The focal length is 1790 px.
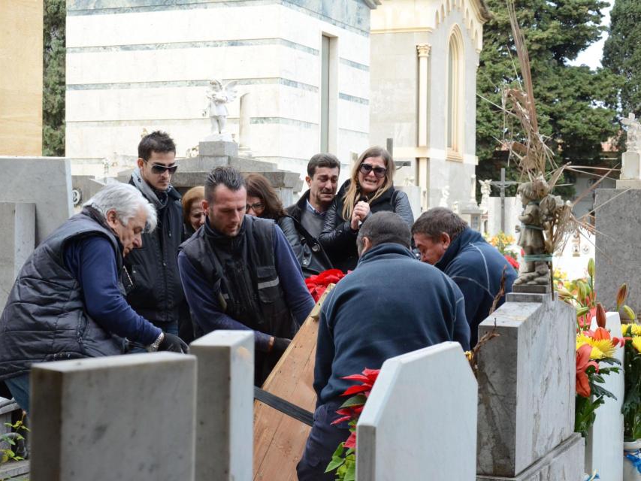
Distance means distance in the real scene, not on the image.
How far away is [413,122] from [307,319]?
45.8 meters

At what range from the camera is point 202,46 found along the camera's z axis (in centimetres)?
3025

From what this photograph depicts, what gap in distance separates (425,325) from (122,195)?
179cm

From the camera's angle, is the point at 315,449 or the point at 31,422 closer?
the point at 31,422

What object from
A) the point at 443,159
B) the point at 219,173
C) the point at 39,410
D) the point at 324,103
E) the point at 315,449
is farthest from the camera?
the point at 443,159

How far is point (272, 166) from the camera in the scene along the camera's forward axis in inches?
915

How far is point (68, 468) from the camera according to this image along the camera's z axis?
124 inches

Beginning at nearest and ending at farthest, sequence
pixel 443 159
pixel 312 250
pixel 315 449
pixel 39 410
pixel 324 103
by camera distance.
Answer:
1. pixel 39 410
2. pixel 315 449
3. pixel 312 250
4. pixel 324 103
5. pixel 443 159

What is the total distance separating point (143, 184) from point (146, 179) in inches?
2.6

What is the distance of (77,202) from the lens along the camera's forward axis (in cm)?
2517

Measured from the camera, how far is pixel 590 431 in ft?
35.4

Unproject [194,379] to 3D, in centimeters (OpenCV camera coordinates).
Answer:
(-25, 27, 350)

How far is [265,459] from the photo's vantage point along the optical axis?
8.27 metres

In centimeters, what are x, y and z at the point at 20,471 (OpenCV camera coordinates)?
(-156, 120, 930)

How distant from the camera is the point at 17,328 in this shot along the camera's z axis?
7.79 m

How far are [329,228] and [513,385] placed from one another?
12.0ft

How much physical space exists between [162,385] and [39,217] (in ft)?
26.6

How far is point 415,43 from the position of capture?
53429 millimetres

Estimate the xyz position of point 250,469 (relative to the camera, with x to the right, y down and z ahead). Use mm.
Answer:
(-166, 542, 4239)

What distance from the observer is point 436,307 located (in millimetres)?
7159

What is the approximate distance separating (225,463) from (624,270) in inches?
505

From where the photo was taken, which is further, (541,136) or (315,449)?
(541,136)

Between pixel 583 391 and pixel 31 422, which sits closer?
pixel 31 422
